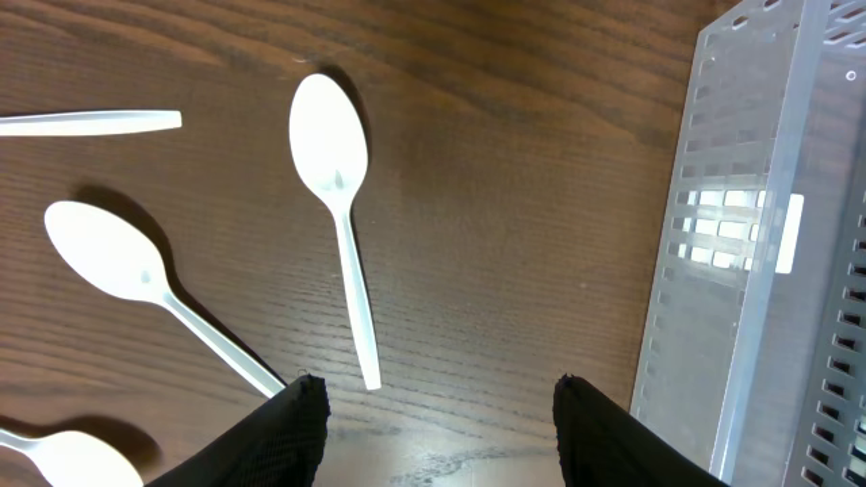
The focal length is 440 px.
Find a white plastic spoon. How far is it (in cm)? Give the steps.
Location: (332, 142)
Edge pixels: (314, 73), (377, 389)
Apparent size = sqrt((377 - 314)**2 + (389 - 73)**2) = 322 px
Actual size ~ 17.2 cm
Distance = focal length * actual size / apparent size = 440 * 17.2 / 322 = 23.5 cm
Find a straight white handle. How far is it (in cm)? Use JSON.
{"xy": [94, 122], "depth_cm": 22.2}
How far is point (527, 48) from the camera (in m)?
0.230
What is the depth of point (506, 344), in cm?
25.0
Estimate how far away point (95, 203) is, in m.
0.228
